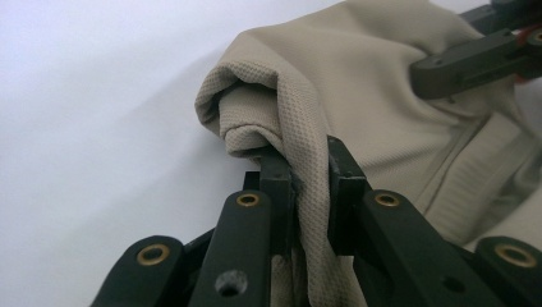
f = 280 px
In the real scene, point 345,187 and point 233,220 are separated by 31 mm, point to point.
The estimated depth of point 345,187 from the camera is 74 mm.
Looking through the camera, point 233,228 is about 62 mm away.
